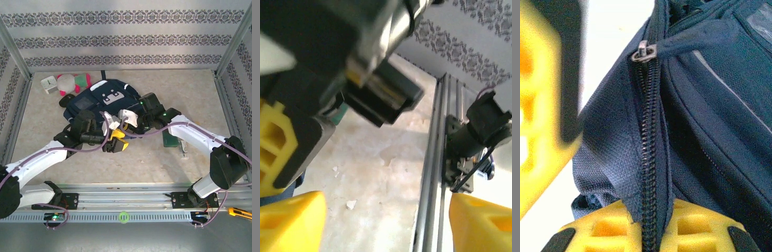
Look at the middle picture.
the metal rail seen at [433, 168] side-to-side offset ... 4 inches right.
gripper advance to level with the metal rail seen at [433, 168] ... 10 inches.
